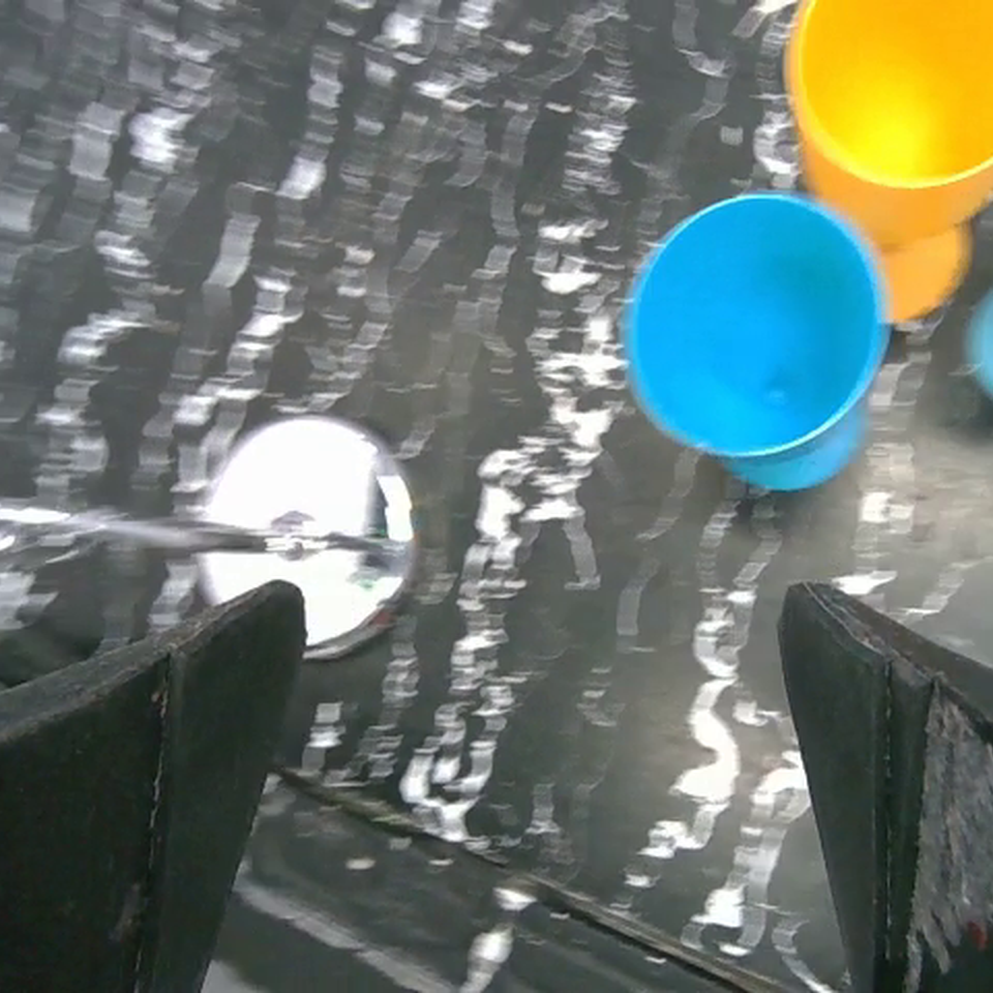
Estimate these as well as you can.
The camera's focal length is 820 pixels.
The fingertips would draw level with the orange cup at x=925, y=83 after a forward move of 8.8 inches.
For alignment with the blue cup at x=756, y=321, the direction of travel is right.
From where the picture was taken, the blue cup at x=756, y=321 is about 12.1 inches away.
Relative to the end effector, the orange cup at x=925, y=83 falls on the right.
